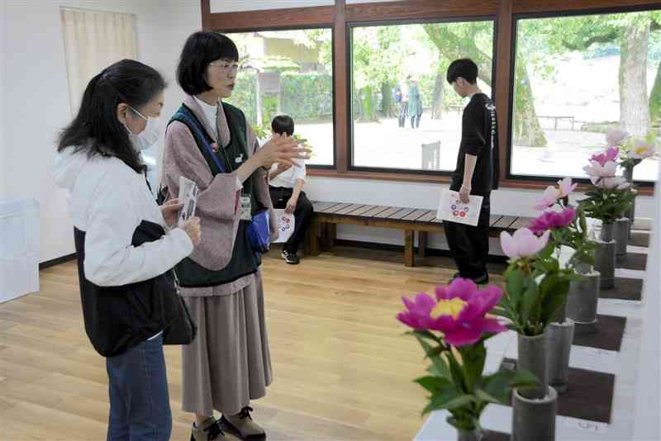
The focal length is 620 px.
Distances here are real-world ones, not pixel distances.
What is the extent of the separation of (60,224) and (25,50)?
1359 millimetres

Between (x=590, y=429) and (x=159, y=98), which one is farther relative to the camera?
(x=159, y=98)

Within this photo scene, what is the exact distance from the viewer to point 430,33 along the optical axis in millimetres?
4797

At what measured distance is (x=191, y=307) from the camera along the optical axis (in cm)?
218

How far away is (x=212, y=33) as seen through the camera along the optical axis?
2061 millimetres

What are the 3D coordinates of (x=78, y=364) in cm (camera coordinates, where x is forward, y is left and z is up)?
(319, 131, -75)

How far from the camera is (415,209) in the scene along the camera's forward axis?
500cm

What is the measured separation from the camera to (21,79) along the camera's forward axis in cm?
454

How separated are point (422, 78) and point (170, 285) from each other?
12.1ft

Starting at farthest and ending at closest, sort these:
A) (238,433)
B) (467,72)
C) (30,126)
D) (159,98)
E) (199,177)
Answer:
(30,126)
(467,72)
(238,433)
(199,177)
(159,98)

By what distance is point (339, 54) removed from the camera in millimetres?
5070

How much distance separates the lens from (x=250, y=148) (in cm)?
233

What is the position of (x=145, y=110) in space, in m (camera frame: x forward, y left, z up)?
(1.62, 0.49, 0.29)

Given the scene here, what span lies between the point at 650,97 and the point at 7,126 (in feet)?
14.9

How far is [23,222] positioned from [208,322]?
2.74 metres

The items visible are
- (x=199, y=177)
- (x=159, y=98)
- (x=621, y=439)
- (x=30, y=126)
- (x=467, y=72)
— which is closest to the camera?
(x=621, y=439)

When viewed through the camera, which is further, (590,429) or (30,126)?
(30,126)

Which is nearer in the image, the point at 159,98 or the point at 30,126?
the point at 159,98

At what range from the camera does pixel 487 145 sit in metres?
3.91

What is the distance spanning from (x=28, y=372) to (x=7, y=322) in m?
0.82

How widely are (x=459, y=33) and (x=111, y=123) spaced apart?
3664 millimetres

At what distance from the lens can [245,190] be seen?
2.26 m

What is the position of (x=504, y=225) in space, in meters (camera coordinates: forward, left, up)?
(4.37, -1.23, -0.04)
